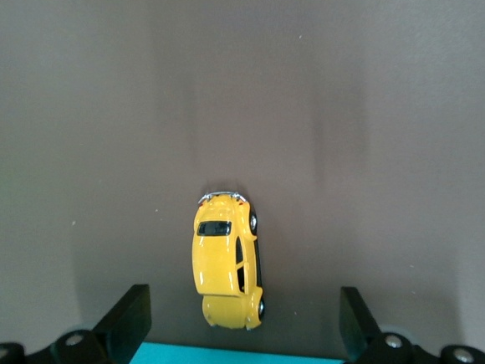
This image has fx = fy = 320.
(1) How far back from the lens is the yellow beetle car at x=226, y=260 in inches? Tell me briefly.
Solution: Roughly 8.7 inches from the viewpoint.
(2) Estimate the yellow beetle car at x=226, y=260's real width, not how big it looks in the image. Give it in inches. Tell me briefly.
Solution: About 2.0 inches, judging by the image.
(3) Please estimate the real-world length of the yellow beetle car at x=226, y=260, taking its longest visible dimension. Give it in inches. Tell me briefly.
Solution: 4.0 inches or so.
